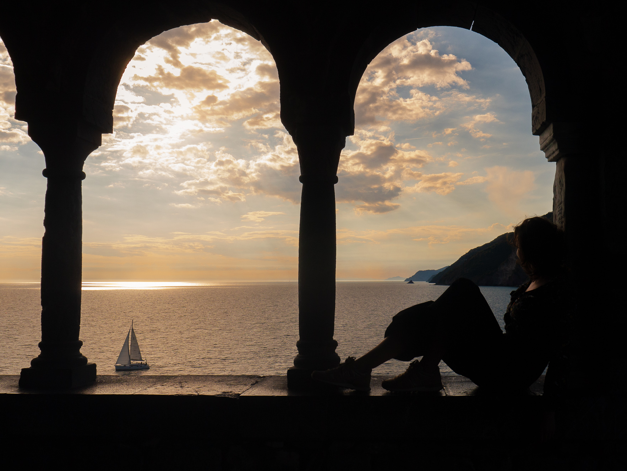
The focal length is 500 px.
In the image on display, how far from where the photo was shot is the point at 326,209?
3694 mm

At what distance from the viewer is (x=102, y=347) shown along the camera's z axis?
43.3 m

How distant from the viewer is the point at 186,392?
333 cm

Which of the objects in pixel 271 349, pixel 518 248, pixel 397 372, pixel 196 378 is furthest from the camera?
pixel 271 349

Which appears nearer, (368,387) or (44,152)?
(368,387)

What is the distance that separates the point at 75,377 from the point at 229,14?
10.2ft

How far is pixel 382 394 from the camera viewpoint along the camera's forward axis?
3154 millimetres

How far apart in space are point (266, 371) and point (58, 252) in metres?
28.2

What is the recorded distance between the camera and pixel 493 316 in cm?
283

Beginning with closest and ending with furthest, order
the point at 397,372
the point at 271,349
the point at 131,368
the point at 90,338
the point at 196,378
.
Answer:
the point at 196,378 → the point at 131,368 → the point at 397,372 → the point at 271,349 → the point at 90,338

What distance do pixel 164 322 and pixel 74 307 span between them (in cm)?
6624

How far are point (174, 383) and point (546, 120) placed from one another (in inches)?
128

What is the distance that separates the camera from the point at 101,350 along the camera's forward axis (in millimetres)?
41299

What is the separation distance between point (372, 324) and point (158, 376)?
53.4 m

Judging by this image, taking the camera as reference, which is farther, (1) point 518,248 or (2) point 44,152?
(2) point 44,152

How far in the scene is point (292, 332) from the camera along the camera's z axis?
51265 millimetres

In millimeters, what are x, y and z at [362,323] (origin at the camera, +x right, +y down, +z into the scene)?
(5603, 10043, 56513)

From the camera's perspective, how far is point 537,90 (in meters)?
3.77

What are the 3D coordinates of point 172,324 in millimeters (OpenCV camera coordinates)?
(-17986, 11334, 63370)

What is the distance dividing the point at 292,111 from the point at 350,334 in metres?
43.7

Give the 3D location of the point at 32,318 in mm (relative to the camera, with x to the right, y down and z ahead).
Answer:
(-38662, 11340, 68398)

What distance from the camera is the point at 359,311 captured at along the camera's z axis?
7370 cm

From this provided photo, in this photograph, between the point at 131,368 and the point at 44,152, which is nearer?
the point at 44,152
